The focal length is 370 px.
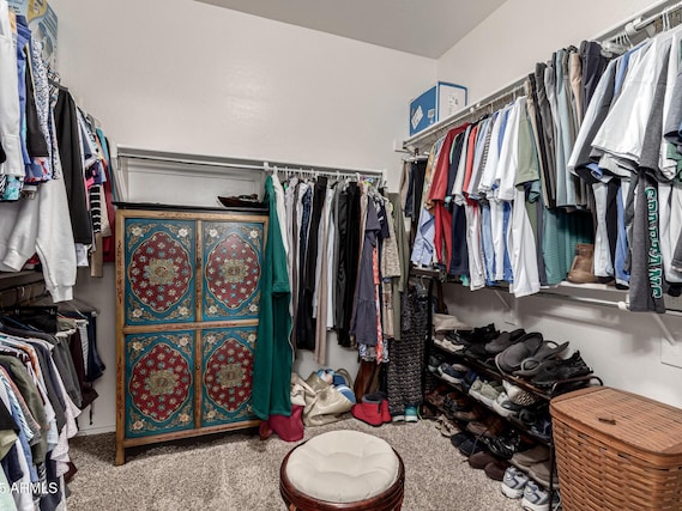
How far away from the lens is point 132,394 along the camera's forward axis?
207cm

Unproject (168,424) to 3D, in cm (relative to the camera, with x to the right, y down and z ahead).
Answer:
(-98, 96, 213)

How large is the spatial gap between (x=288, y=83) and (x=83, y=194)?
70.1 inches

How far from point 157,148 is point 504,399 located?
2485 mm

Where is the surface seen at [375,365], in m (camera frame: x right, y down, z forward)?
(0.26, 0.82, 2.72)

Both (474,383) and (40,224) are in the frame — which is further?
(474,383)

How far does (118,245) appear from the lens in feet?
6.59

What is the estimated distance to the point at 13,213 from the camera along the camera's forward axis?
1222 millimetres

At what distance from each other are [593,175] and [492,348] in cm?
105

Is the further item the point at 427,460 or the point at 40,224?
the point at 427,460

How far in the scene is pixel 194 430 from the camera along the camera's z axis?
2.17 meters

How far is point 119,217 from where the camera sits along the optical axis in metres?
2.02

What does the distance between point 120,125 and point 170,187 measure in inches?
18.6

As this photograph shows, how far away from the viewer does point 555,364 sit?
5.54 ft

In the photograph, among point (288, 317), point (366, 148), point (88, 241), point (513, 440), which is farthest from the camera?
point (366, 148)

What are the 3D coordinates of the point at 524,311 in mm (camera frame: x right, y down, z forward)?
(1103, 339, 2158)

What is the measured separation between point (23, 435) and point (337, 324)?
5.39ft

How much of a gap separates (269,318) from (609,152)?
180 centimetres

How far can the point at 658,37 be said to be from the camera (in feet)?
3.68

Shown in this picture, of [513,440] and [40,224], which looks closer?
[40,224]

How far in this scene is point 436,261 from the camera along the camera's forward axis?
2.15 m

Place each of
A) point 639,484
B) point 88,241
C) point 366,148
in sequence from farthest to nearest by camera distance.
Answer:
point 366,148 > point 88,241 > point 639,484

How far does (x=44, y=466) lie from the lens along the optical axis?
46.4 inches
